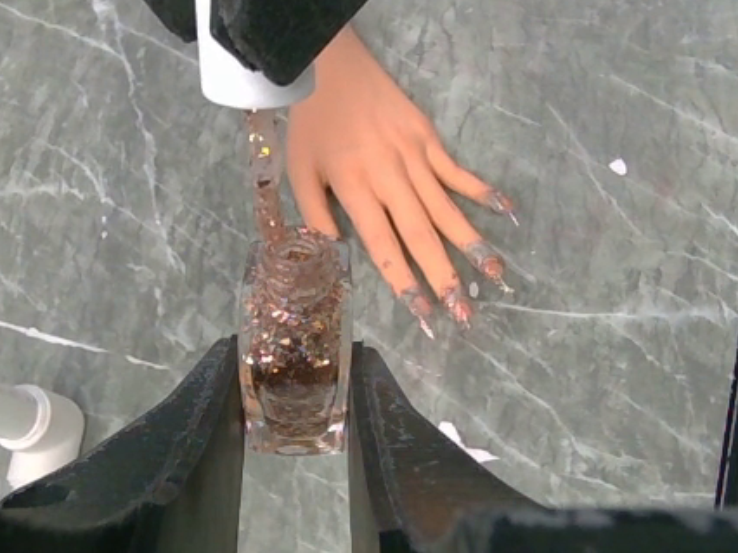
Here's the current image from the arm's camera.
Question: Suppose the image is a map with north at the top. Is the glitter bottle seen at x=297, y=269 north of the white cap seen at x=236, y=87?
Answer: No

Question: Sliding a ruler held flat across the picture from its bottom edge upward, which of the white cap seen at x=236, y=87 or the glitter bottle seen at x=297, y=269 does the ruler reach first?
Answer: The glitter bottle

